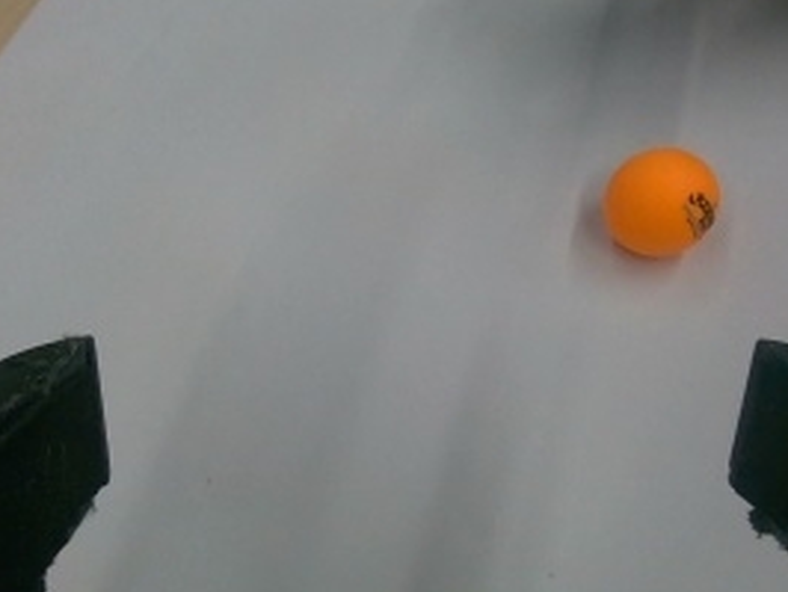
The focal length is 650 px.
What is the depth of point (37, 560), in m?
0.07
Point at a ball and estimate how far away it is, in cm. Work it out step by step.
Location: (662, 199)
Opposite edges: (622, 166), (698, 241)
Size in the image = √((698 − 622)² + (241 − 166)²) = 107 px
Real size ≈ 3.8 cm
Depth = focal length × real size / size in the image = 650 × 3.8 / 107 = 23.1 cm
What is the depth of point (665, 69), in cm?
29.8
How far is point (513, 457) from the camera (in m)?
0.23
